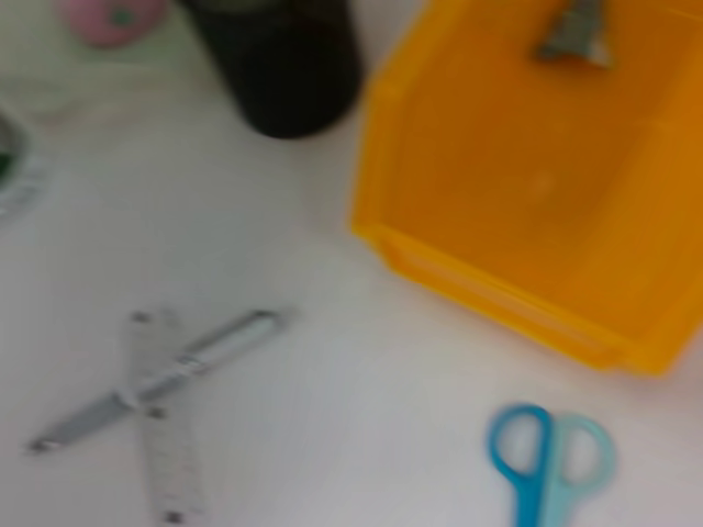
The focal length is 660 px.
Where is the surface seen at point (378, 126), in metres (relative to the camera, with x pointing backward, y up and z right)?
(-0.254, 0.053, 0.007)

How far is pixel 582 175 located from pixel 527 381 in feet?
0.365

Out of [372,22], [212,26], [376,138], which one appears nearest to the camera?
[376,138]

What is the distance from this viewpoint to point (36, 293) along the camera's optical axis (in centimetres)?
37.7

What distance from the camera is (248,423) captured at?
328mm

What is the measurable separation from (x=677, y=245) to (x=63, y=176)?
34.4cm

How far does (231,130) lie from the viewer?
39.7 centimetres

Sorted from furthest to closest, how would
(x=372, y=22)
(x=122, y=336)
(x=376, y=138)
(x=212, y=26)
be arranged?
1. (x=372, y=22)
2. (x=122, y=336)
3. (x=212, y=26)
4. (x=376, y=138)

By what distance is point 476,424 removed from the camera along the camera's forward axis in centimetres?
31.1

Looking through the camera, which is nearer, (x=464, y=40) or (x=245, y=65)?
(x=464, y=40)

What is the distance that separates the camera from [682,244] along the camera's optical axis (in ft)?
1.052

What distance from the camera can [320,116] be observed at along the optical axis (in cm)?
37.1

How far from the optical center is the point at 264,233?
0.367 meters

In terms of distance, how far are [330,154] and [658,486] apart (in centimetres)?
23.3

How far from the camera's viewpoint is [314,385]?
33.0 centimetres

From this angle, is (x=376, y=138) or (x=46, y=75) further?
(x=46, y=75)

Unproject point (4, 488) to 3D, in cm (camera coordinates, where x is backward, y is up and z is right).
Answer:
(-33.6, -11.2, -17.8)

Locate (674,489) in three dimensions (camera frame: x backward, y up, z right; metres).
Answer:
(-0.288, -0.096, 0.136)

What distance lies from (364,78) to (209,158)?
10.2 centimetres

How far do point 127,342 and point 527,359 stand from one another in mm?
206

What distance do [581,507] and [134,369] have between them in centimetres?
22.6

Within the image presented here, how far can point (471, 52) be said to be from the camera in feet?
0.956

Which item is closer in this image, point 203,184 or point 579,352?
point 579,352
